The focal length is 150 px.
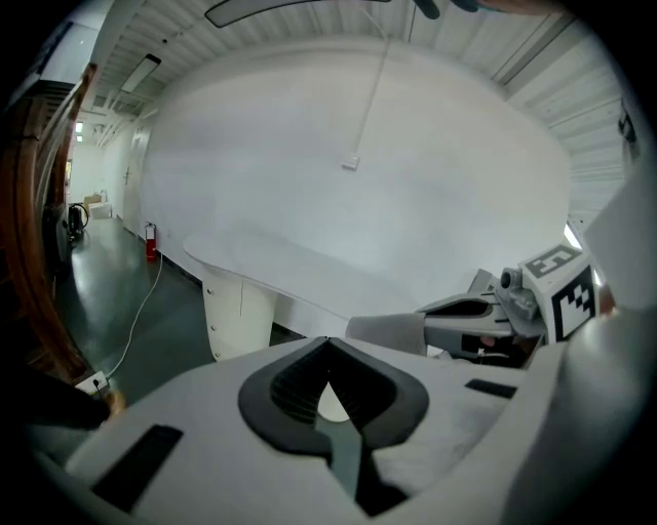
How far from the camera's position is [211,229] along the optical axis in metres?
1.123

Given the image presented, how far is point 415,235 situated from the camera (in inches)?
32.76

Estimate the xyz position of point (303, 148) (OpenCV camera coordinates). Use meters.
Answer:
(-0.149, -0.725, 0.848)

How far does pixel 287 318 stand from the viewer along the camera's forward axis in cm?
112.8

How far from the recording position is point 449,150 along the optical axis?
2.204 feet

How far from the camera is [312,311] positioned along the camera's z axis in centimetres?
107.3

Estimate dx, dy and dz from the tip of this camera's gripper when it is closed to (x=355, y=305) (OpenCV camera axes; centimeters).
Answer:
(8.6, 8.7, 38.1)

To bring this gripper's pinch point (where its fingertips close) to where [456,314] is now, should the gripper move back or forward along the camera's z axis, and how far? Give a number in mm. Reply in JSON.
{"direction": "forward", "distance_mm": 33}

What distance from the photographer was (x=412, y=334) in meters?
0.139

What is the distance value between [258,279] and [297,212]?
61.0cm

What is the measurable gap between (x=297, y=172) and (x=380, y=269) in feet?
2.611

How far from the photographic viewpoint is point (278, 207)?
96.3cm

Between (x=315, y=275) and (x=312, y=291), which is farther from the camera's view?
(x=315, y=275)

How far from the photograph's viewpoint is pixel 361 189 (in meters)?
0.840

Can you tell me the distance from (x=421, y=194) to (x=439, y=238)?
0.284m

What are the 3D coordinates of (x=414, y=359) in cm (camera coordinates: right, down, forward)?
(4.9, 5.5, 7.2)

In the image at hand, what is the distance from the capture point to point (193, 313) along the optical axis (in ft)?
3.318

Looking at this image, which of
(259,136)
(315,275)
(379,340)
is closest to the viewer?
(379,340)

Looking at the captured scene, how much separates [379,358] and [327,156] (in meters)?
1.029

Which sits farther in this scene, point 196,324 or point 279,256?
point 196,324

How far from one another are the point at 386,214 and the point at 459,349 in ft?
2.784

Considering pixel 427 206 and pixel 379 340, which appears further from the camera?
pixel 427 206

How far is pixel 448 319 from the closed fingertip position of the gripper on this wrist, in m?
0.111

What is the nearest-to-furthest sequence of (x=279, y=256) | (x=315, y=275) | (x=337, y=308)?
1. (x=337, y=308)
2. (x=315, y=275)
3. (x=279, y=256)

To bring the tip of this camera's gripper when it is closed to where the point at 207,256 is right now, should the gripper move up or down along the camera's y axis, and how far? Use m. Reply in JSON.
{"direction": "up", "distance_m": 0.073}

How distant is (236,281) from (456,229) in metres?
1.194

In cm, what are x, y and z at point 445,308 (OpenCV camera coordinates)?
(13.1, 5.1, 14.4)
